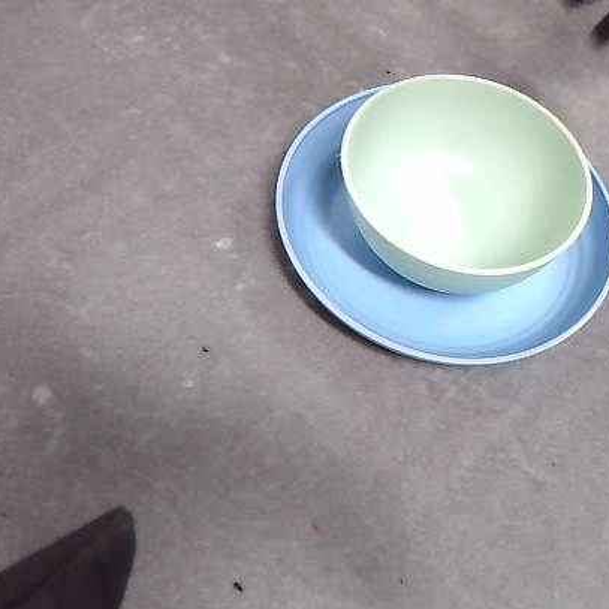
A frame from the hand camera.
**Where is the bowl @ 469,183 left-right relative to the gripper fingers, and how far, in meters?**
0.049 m to the right.

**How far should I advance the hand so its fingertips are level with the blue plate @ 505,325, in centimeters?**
Approximately 26.3 cm.

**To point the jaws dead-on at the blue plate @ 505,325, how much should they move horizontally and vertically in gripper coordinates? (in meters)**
0.065 m to the right, then 0.046 m down.

